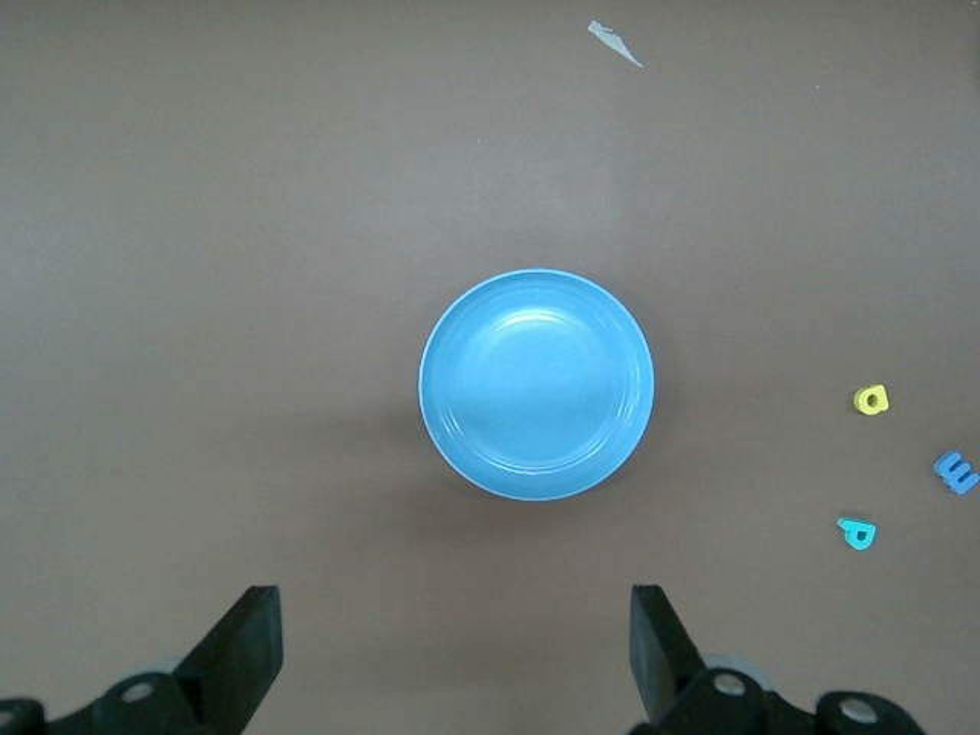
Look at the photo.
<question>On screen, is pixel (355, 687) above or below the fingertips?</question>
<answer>Below</answer>
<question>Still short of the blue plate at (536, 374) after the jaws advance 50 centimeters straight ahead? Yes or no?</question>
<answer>No</answer>
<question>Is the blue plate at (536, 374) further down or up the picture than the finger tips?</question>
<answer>Up</answer>
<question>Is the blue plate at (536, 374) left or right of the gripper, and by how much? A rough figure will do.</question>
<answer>5 centimeters right</answer>
